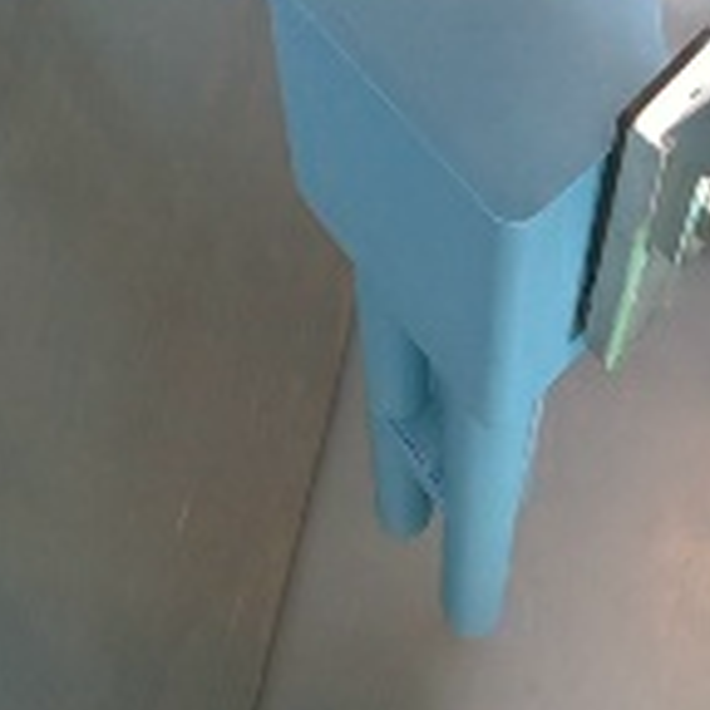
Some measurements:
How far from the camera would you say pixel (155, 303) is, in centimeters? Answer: About 29.0 centimetres
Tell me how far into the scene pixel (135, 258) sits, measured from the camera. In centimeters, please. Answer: About 28.8 centimetres
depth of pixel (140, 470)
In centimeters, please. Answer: About 27.3 centimetres
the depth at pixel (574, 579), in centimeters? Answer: About 31.9 centimetres
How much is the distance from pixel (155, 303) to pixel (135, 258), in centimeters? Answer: About 1.4 centimetres
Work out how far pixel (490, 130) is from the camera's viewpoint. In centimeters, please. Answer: About 12.1 centimetres
